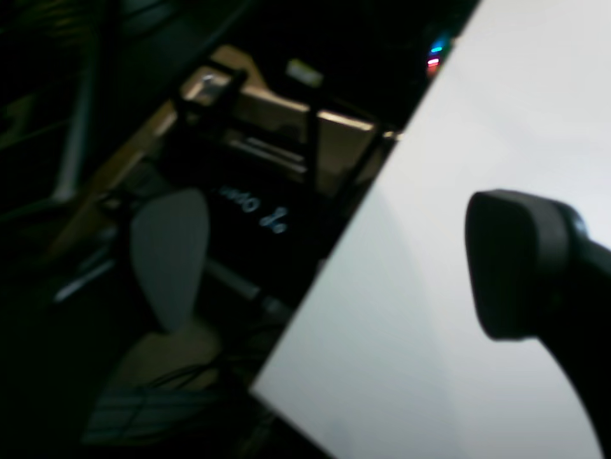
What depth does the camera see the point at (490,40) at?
34.0 centimetres
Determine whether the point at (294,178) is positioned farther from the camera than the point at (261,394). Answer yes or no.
Yes
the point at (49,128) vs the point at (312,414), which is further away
The point at (49,128)
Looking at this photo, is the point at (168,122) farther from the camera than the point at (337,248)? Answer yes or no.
Yes
